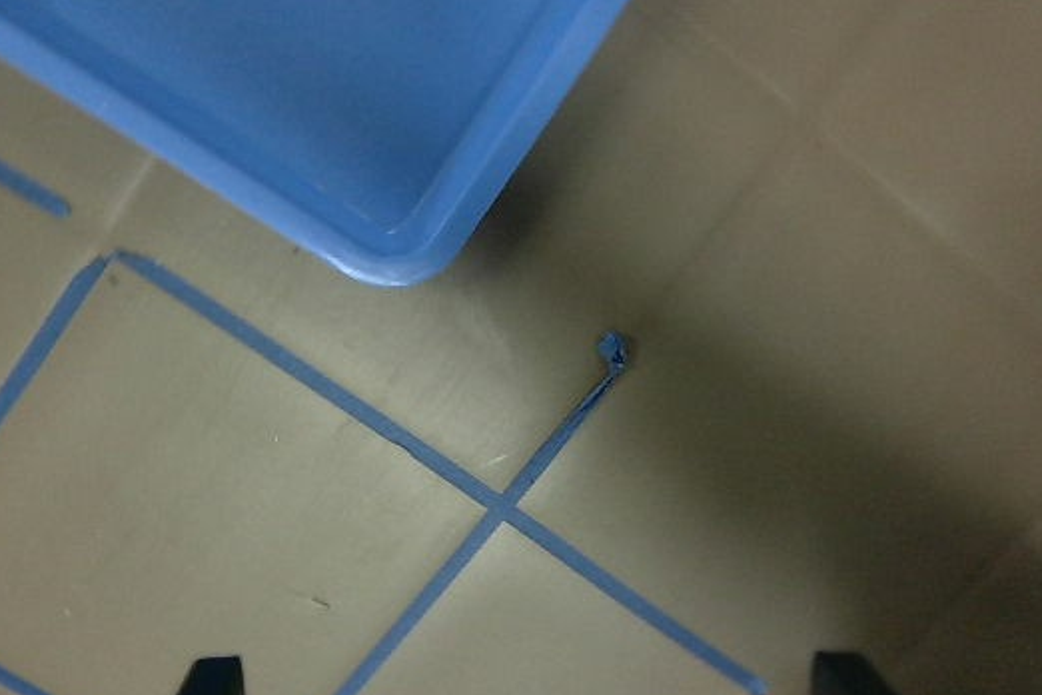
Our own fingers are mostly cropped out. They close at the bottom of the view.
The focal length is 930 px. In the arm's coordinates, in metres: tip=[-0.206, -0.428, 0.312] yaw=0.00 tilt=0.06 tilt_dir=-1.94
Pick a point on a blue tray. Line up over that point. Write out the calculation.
Blue tray: at (346, 70)
Going straight down, the gripper lands at: (502, 343)
Error right in the image: about -0.067 m
Error up in the image: about 0.131 m
Image right, in the arm's axes = (cos(yaw), sin(yaw)) = (cos(0.00), sin(0.00)) = (1.000, 0.000)
Image up, in the arm's axes = (-sin(yaw), cos(yaw)) = (0.000, 1.000)
Move = error right * image right + error up * image up = -0.067 * (1.000, 0.000) + 0.131 * (0.000, 1.000) = (-0.067, 0.131) m
Goal = tip + move = (-0.206, -0.428) + (-0.067, 0.131) = (-0.273, -0.297) m
Distance to move = sqrt((-0.067)^2 + 0.131^2) = 0.147 m
Already lined up (within 0.02 m)? 0.147 >= 0.02, so no
